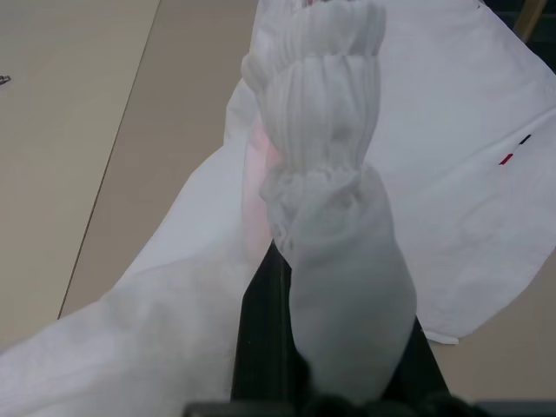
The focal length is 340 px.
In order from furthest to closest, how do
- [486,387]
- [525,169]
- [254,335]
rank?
[525,169] → [486,387] → [254,335]

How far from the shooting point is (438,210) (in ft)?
0.754

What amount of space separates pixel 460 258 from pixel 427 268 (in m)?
0.022

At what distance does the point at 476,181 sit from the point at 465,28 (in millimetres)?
153

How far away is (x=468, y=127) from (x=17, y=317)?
362mm

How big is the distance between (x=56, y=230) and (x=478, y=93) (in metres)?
0.364

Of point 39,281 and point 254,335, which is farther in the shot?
point 39,281

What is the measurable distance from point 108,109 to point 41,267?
0.167 meters

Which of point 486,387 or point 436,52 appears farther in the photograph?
point 436,52

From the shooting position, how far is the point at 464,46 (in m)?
0.282

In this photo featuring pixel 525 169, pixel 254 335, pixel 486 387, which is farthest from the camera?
pixel 525 169

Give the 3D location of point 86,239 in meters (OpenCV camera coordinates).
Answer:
(-0.145, 0.024, 0.261)

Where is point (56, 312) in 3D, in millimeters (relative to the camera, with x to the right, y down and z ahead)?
(-151, 72, 234)

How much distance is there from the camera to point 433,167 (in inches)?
9.70

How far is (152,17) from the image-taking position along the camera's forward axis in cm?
42.3

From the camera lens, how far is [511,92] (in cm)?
27.1

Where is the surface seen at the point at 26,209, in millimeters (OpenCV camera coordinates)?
(-213, 1, 289)

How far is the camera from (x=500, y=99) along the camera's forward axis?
0.269m

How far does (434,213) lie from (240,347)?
0.205 meters

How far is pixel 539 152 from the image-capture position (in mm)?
236

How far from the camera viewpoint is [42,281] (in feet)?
0.817

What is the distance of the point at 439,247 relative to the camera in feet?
0.715

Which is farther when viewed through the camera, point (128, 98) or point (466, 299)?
point (128, 98)
